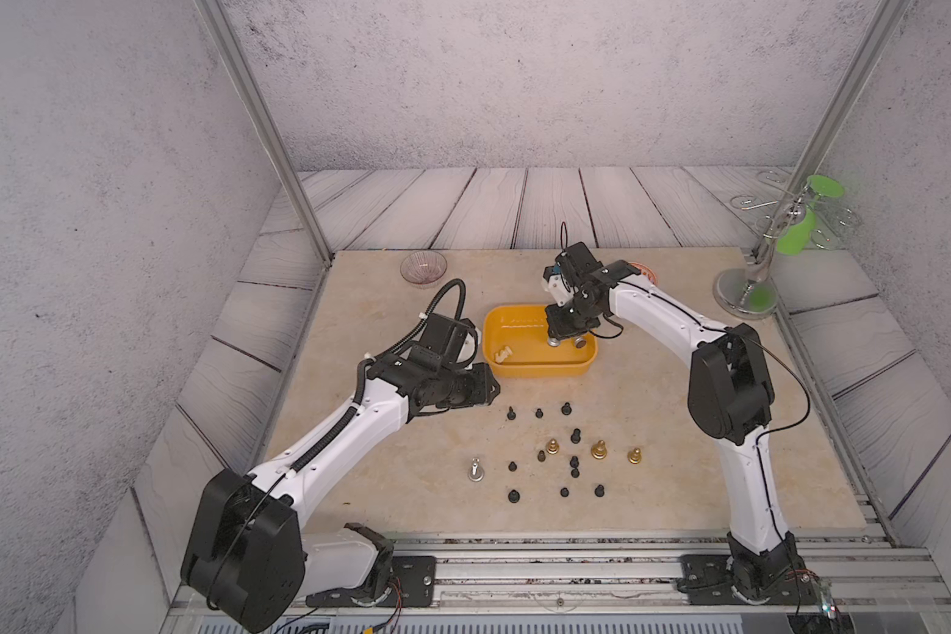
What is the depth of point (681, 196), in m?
1.15
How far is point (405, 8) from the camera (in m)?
0.83
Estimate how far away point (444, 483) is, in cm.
85.4
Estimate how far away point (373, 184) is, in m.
1.11
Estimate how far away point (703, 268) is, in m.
1.21
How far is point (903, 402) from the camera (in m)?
0.82
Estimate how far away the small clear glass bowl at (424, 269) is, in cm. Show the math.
Opposite edges: (401, 269), (448, 269)
Real size ≈ 11.8 cm
Apparent size = 448 − 401 = 47 px
Focal length ≈ 460 px
Depth = focal length × real size ÷ apparent size = 460 × 11.8 ÷ 47 = 115.5 cm
